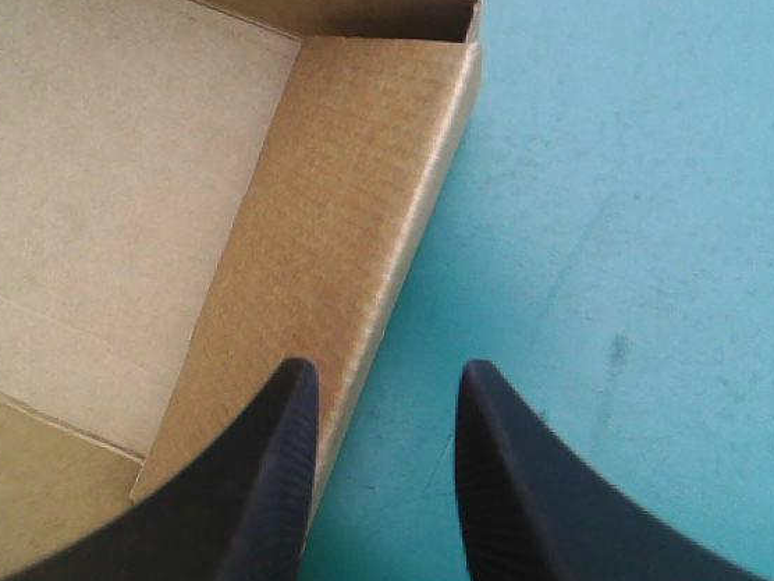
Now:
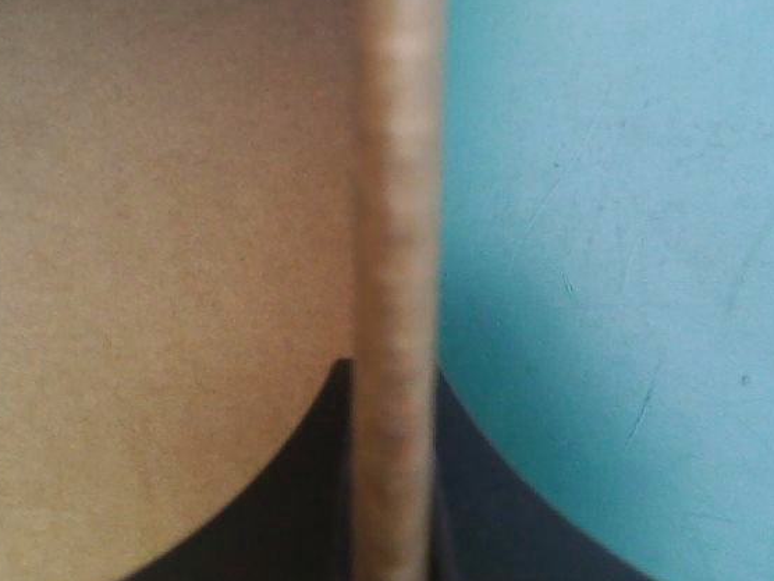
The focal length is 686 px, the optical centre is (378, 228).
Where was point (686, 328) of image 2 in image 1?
hidden
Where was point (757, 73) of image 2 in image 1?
[576, 78]
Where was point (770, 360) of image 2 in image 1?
[570, 395]
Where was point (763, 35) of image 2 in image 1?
[584, 32]
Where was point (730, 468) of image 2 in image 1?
hidden
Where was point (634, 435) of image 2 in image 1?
[437, 476]
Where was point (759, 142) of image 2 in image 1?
[572, 160]
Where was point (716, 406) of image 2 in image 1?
hidden
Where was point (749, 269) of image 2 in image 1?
[555, 301]
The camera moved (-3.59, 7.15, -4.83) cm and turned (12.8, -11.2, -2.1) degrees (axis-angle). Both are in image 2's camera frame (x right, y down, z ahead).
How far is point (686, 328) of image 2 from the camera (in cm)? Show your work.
Match in image 1: hidden, so can't triangulate
Depth ~ 28.5 cm
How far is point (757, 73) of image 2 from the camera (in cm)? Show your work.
Match in image 1: (576, 78)
Lens distortion: small
Without the rotation = (576, 78) rotated by (-12.8, 11.2, 2.1) degrees = (729, 239)
Disparity in y = 239 - 73 = 166 px
Pixels from centre = 239 - 228 = 11 px
Depth = (focal length * move down - pixels from centre * move ahead) / disparity = (686 * 7.15 - 11 * (-4.83)) / 166 = (4904.9 - (-53.13)) / 166 = 4958.03 / 166 = 29.9 cm
